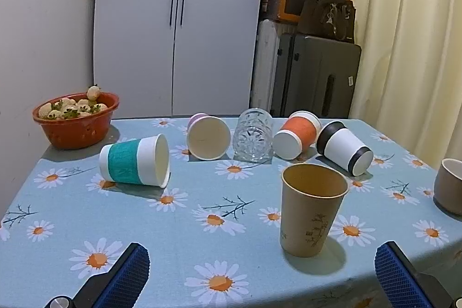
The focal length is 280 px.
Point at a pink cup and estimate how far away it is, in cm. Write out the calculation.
Location: (207, 136)
Endpoints: (208, 114), (208, 160)
Apparent size = 160 - 114 = 46 px
True size ≈ 7.8 cm
Depth = focal length · true size / apparent size = 280 · 7.8 / 46 = 47.5 cm
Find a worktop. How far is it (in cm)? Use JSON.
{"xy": [151, 227], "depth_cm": 31.4}
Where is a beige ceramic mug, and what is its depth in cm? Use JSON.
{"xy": [461, 186], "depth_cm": 37.4}
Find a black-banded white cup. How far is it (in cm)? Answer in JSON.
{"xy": [344, 147], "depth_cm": 48.4}
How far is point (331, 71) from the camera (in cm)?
136.8
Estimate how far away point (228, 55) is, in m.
1.68
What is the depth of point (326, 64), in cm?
134.5
